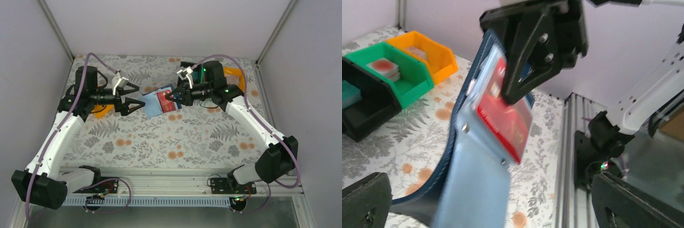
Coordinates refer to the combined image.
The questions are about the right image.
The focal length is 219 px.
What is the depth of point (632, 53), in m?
0.69
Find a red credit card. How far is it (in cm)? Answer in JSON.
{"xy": [505, 119], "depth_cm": 18.1}
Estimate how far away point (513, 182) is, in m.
0.48
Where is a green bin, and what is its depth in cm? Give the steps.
Position in the image: (389, 71)
Endpoints: (368, 46), (422, 94)
Size in the image = sqrt((422 - 368)**2 + (94 - 46)**2) = 72 px
True size ~ 18.5 cm
Distance = focal length * true size / size in the image = 219 * 18.5 / 72 = 56.3 cm
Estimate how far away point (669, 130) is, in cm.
77.8
